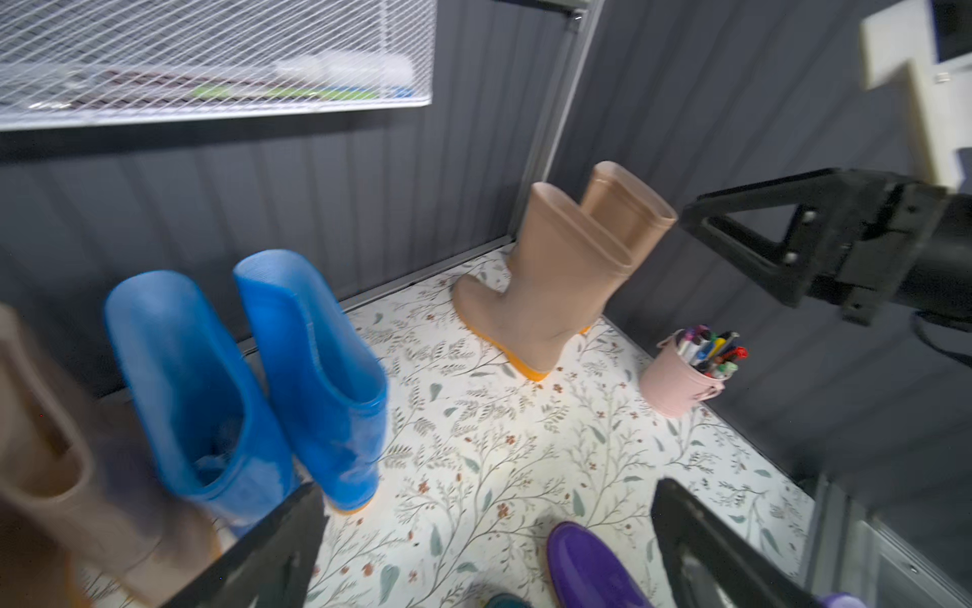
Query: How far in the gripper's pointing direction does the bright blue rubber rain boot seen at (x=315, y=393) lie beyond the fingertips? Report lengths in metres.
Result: 0.124m.
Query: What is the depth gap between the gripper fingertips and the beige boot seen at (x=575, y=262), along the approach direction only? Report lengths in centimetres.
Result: 33.9cm.
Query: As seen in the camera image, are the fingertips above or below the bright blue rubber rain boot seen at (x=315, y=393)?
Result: Below.
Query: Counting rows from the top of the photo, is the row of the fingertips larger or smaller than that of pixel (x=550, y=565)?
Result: Smaller.
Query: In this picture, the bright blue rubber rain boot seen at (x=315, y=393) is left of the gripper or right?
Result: Left.
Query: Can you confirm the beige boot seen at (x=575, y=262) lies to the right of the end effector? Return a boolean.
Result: True
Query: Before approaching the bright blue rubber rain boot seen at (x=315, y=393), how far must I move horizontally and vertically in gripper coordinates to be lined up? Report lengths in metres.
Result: Left by 0.119m, then down by 0.073m.
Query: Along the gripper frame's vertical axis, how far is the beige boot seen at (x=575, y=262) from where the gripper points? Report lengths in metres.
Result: Down by 0.062m.
